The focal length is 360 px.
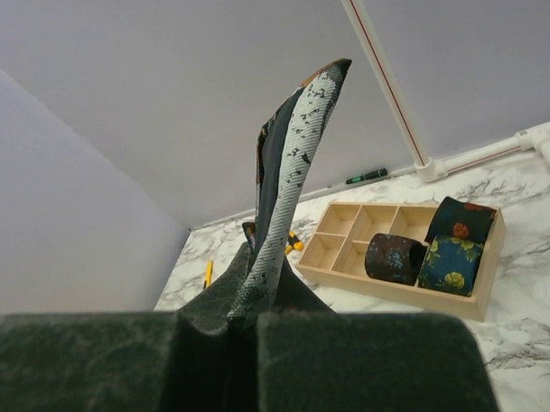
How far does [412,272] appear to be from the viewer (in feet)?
1.62

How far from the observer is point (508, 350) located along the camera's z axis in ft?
1.41

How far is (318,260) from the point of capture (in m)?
0.69

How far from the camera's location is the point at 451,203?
0.51 m

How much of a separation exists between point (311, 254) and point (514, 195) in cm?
35.7

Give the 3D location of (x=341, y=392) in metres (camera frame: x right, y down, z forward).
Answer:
(0.006, 0.016, 0.029)

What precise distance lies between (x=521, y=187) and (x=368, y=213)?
25.0 cm

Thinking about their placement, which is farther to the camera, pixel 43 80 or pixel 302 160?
pixel 43 80

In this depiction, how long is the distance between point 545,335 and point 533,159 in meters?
0.31

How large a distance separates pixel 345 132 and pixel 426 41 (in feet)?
0.75

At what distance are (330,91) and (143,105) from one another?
803mm

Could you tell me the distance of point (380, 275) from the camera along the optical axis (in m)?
0.53

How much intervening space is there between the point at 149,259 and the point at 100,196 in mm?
215

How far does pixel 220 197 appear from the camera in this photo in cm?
98.0

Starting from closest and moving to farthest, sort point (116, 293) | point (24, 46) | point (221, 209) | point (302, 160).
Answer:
point (302, 160), point (24, 46), point (116, 293), point (221, 209)

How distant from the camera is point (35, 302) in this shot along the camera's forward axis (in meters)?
0.74

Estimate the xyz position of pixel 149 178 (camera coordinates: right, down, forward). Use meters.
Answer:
(-0.348, -0.075, 0.986)

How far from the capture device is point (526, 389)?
39.6 cm

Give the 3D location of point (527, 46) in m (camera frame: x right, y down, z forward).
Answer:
(0.391, -0.247, 0.534)

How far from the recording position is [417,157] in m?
0.65

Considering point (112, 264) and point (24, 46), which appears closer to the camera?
point (24, 46)

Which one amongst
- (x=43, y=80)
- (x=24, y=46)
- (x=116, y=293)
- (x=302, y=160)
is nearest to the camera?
(x=302, y=160)

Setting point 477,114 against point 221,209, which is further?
point 221,209
